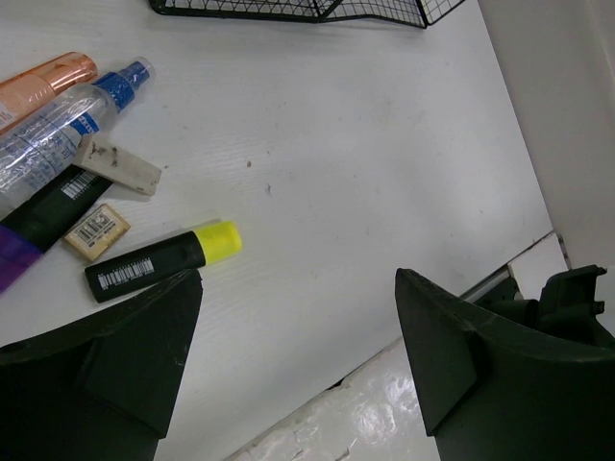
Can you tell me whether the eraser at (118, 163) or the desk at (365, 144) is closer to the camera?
The eraser is the nearer one.
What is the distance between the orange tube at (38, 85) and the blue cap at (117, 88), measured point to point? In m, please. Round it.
They're about 0.04 m apart.
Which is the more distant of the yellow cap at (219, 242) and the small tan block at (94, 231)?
The yellow cap, it's more distant.
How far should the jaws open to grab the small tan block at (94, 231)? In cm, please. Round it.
I'd put it at 2 cm.
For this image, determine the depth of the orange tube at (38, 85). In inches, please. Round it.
That's 9 in.
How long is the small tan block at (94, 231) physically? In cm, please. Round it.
That's around 3 cm.
